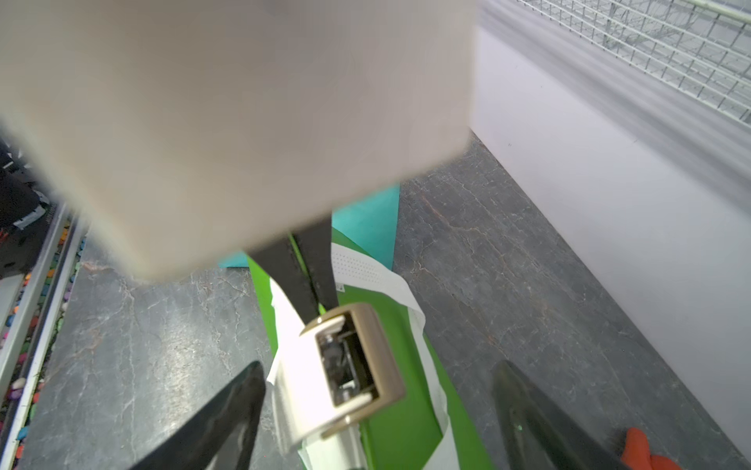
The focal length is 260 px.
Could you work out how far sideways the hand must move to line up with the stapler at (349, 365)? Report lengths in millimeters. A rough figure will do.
Something like 9 mm left.

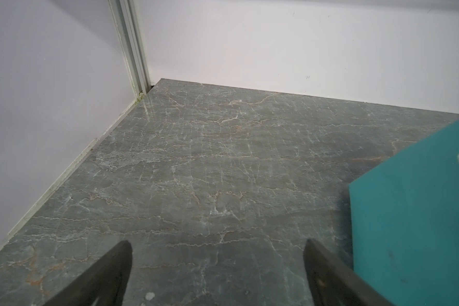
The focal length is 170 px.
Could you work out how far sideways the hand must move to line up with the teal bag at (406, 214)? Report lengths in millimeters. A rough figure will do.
Something like 149 mm right.

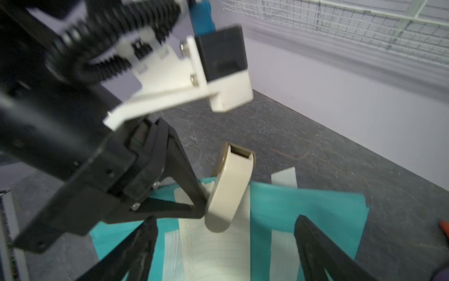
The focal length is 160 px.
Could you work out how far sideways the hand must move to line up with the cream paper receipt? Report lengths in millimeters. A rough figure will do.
Something like 7 mm left.

